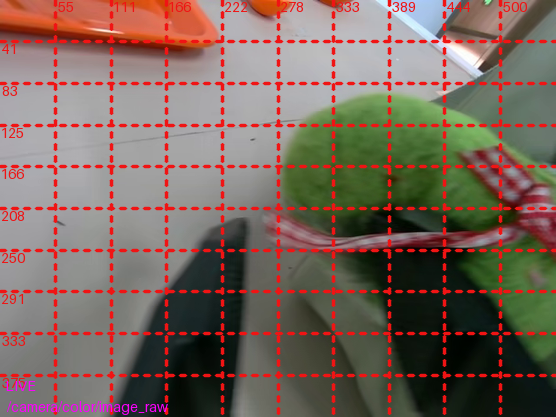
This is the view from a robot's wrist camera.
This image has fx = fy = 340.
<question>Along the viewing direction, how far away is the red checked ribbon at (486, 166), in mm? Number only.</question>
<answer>78</answer>
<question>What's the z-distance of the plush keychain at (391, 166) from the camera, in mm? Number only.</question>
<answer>76</answer>
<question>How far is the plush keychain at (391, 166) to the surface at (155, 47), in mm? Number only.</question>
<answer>242</answer>
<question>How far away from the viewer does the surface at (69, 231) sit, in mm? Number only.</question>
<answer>141</answer>
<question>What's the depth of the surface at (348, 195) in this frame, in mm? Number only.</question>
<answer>83</answer>
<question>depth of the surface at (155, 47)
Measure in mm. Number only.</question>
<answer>254</answer>
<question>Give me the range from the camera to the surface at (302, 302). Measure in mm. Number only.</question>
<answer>157</answer>
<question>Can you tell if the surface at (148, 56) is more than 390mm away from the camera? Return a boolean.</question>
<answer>false</answer>
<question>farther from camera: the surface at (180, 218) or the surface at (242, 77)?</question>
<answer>surface at (242, 77)</answer>
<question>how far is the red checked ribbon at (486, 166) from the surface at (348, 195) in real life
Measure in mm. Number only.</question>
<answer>32</answer>
